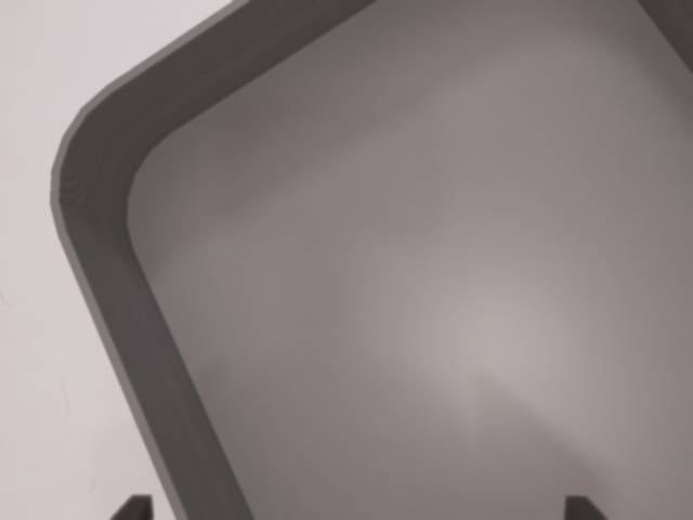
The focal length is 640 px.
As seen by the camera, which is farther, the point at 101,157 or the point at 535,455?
the point at 101,157

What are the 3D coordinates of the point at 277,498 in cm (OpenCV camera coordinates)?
(-2.8, 9.6, 26.0)

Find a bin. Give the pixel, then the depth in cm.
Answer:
[399,258], 26.2 cm

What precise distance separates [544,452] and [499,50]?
0.525ft

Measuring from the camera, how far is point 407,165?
26.7 cm

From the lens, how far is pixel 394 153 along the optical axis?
269 mm

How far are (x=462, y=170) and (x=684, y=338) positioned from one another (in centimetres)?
10.3

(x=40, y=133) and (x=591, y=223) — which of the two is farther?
(x=40, y=133)

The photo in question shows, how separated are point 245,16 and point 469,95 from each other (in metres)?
0.095

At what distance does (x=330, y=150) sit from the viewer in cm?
27.6

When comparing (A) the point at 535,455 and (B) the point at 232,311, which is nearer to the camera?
(A) the point at 535,455

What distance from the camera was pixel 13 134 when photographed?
12.64 inches

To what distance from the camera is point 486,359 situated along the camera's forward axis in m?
0.248

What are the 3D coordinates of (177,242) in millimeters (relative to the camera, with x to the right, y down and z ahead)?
(-76, -8, 287)

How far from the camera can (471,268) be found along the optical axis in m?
0.255

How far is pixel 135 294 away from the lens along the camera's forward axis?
0.271m

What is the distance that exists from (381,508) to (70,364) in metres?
0.155

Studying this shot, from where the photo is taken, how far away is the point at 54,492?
287 millimetres
